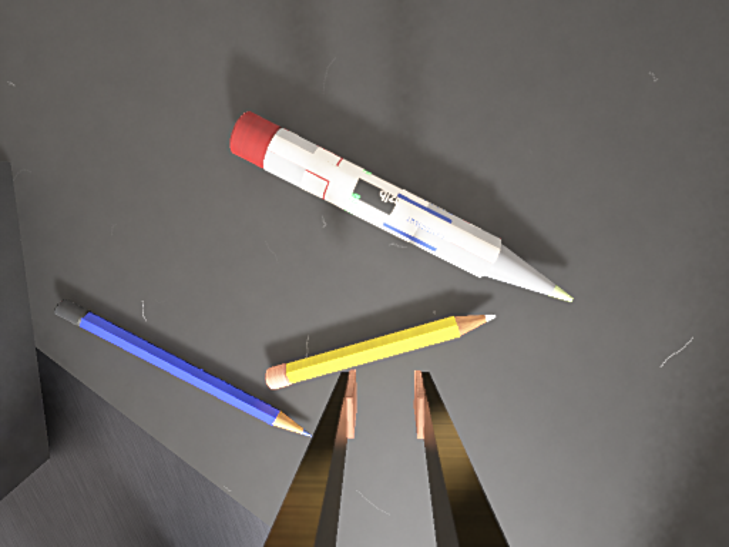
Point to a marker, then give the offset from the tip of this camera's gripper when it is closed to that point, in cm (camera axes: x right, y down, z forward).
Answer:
(382,202), offset (-0.1, -6.9, 0.3)

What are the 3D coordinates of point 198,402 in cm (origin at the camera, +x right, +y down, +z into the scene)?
(-8.2, 6.4, 20.7)

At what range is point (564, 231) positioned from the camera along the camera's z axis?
0.565 ft

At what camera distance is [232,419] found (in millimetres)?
208

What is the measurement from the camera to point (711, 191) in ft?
0.538

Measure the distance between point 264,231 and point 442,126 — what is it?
0.282 feet

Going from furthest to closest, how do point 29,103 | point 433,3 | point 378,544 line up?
point 378,544 → point 29,103 → point 433,3

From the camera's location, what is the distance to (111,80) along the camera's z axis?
0.169 meters

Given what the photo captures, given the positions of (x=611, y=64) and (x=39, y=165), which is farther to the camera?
(x=39, y=165)

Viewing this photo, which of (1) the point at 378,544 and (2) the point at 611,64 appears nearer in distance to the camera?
(2) the point at 611,64

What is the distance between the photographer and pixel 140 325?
19.8 centimetres

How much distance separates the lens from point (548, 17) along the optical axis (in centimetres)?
15.2

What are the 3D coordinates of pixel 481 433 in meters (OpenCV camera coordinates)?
(0.056, 0.077, 0.200)

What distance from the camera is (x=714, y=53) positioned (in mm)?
152

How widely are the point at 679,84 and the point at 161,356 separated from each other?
0.241 m

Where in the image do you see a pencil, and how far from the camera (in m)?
[373, 349], 0.182 m

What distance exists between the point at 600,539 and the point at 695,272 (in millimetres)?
141

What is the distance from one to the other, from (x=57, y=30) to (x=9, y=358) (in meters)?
0.144

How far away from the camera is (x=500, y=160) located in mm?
167
